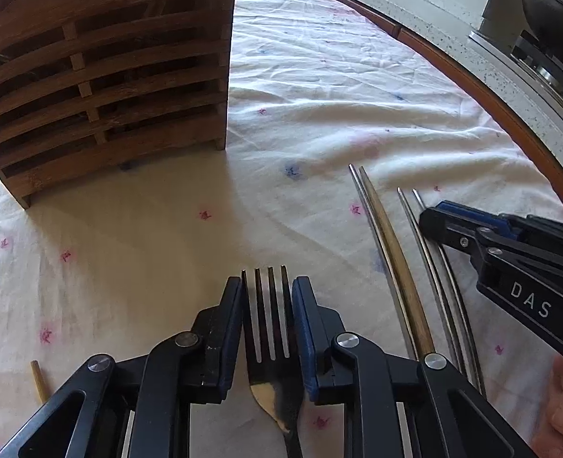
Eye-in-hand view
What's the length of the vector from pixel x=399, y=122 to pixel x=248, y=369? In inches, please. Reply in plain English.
approx 8.6in
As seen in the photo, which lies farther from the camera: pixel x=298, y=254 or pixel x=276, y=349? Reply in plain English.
Pixel x=298, y=254 is deeper.
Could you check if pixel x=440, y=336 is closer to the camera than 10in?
yes
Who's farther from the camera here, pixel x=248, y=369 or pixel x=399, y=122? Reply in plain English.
Farther: pixel x=399, y=122
